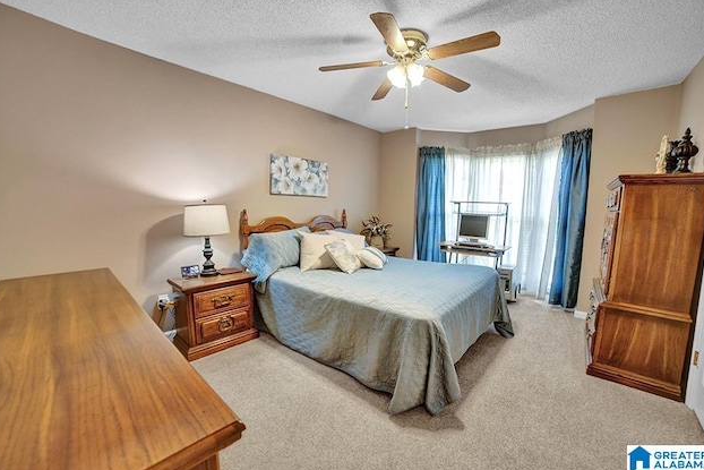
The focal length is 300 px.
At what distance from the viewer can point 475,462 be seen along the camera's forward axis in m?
1.51

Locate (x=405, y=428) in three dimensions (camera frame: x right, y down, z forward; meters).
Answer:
(0.31, 1.12, 1.73)

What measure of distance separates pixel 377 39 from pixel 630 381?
3.02 m

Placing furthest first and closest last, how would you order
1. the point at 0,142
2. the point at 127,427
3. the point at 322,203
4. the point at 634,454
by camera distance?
the point at 322,203 > the point at 0,142 > the point at 634,454 > the point at 127,427

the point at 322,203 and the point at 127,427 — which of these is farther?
the point at 322,203

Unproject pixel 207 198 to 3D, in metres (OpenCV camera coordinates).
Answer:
(-1.41, -0.35, 2.92)

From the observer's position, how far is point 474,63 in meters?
2.50

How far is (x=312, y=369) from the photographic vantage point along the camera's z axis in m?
2.31

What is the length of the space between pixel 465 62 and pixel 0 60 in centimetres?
324

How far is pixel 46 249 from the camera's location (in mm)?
2098

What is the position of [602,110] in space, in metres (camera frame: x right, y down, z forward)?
(2.64, -1.31, 3.20)

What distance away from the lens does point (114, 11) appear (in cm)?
191

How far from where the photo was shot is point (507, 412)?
1872 millimetres

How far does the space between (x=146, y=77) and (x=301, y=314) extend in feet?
7.67

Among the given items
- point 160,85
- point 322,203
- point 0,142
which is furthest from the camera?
point 322,203

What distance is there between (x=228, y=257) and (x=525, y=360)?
293cm

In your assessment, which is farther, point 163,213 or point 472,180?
point 472,180

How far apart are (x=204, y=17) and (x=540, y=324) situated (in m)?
4.05

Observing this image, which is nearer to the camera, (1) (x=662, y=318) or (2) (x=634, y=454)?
(2) (x=634, y=454)

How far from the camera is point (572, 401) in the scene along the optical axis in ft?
6.52

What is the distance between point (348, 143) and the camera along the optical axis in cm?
432

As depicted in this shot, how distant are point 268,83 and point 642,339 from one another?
12.3ft

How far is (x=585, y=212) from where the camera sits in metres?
3.50
